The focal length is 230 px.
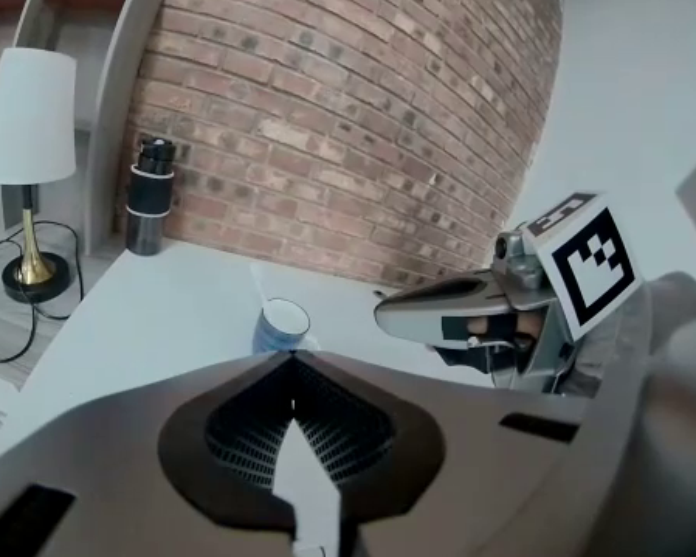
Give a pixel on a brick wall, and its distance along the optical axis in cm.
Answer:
(324, 79), 43.0 cm

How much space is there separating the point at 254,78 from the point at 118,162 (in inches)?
14.69

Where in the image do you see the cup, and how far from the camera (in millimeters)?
(281, 325), 317 millimeters

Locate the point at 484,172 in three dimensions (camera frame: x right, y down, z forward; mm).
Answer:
(516, -363, 782)

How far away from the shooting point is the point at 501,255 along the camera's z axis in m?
0.19

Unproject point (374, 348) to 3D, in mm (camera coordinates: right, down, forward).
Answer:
(62, 159, 544)

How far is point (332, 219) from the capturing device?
2.114 feet

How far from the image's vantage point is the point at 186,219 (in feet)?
1.57

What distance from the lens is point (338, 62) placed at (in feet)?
1.37

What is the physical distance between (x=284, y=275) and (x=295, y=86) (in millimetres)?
481

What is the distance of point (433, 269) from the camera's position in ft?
3.07

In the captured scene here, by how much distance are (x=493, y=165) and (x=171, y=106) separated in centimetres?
103.8

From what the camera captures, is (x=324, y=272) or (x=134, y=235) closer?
(x=134, y=235)

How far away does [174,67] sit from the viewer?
0.28 meters

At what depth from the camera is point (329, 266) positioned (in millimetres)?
732

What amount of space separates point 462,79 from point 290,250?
29.48 inches

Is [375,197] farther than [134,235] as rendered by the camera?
Yes

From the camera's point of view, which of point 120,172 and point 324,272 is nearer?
point 120,172

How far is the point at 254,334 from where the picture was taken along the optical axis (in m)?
0.33

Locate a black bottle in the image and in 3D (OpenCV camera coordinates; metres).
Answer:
[149, 199], at (-0.374, -0.144, 0.327)

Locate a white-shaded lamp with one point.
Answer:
[27,155]
